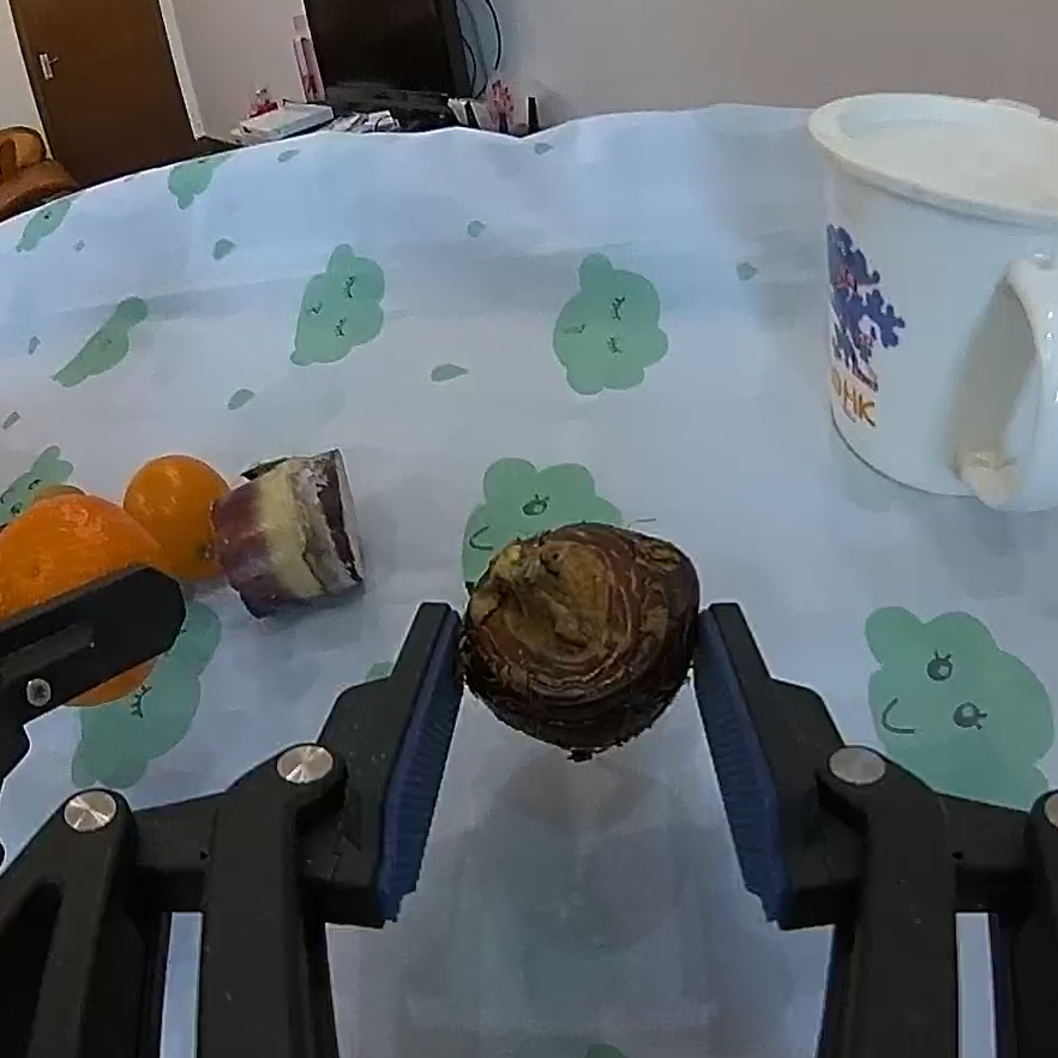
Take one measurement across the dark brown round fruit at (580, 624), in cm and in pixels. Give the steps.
Actual span ≈ 3.8 cm
Edges: (564, 749), (594, 522)
Apparent span = sqrt((594 - 564)^2 + (749 - 522)^2) = 229 px
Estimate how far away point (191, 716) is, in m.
0.163
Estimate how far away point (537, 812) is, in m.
0.140
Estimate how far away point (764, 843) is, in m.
0.071
